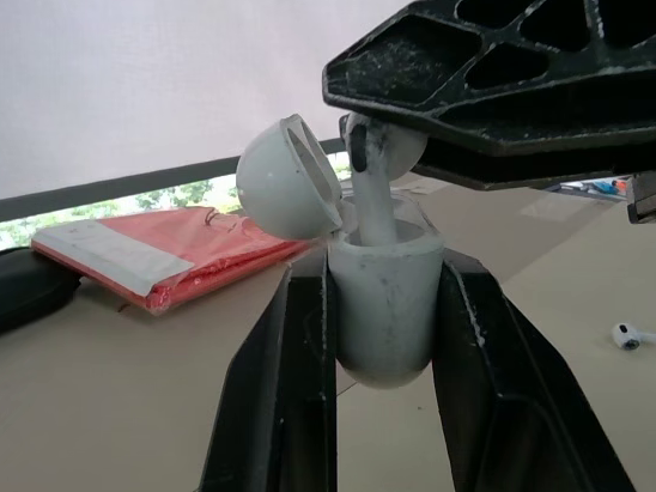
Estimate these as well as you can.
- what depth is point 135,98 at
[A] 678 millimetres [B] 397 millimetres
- [A]
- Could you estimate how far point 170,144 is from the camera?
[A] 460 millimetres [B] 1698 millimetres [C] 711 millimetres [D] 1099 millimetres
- [C]
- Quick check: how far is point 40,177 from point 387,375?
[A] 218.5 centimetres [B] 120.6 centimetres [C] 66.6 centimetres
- [C]
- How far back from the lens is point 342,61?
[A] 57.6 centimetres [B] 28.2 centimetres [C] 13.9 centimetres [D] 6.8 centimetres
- [D]
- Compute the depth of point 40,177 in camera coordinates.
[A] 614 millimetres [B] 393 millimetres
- [A]
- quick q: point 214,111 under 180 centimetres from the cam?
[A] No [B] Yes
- [B]
